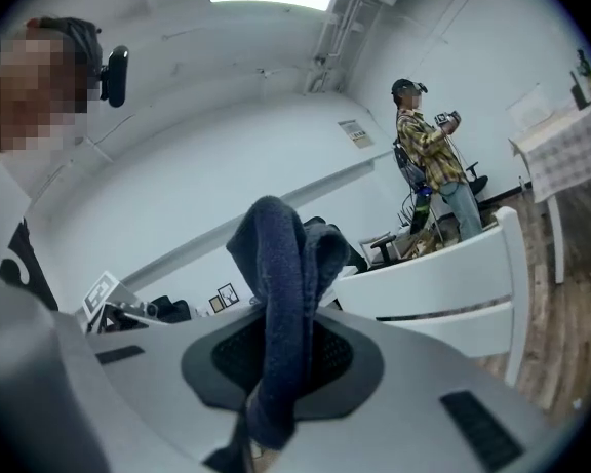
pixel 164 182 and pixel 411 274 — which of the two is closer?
pixel 411 274

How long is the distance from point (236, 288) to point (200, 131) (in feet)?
6.028

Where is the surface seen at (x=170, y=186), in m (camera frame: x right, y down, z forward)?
(-1.268, -0.505, 1.273)

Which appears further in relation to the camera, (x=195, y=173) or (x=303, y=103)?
(x=303, y=103)

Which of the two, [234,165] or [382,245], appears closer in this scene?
[382,245]

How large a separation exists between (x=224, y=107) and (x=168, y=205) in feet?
4.947

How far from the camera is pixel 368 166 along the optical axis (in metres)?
2.038

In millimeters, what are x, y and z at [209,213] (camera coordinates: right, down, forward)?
(-801, -208, 1329)

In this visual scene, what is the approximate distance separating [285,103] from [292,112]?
0.234m

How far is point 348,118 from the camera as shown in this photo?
2029mm

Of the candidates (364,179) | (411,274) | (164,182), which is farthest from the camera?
(364,179)

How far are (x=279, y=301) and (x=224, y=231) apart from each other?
61.41 inches

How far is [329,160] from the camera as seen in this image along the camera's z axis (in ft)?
5.728

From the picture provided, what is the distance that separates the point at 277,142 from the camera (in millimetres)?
1639

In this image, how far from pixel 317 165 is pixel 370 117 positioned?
1722 mm

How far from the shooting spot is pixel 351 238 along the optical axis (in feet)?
5.753

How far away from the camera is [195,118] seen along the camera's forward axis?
1.460 metres

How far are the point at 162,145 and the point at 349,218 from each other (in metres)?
2.416

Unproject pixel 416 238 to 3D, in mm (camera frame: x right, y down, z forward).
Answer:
(1138, 27, 1263)

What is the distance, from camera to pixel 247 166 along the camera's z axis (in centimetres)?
149.9

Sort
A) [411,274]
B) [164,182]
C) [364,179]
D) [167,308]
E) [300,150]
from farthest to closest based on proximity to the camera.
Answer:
[364,179] > [300,150] > [164,182] > [167,308] > [411,274]

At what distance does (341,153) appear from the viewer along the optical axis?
1817mm

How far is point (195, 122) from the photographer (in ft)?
4.768
